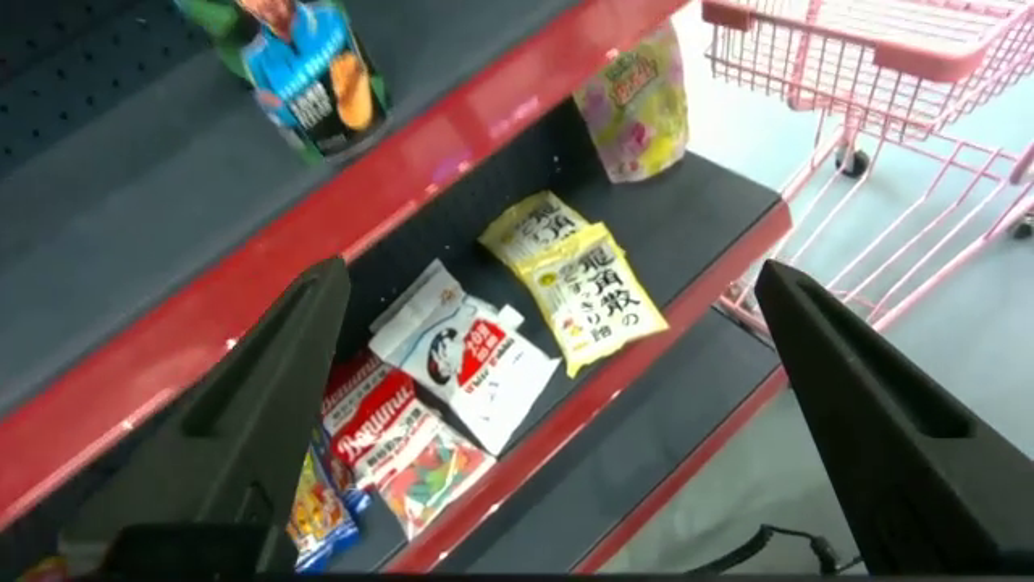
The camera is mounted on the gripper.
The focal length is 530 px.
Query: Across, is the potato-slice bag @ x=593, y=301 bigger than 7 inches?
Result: No.
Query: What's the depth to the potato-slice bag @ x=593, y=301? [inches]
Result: 26.7 inches.
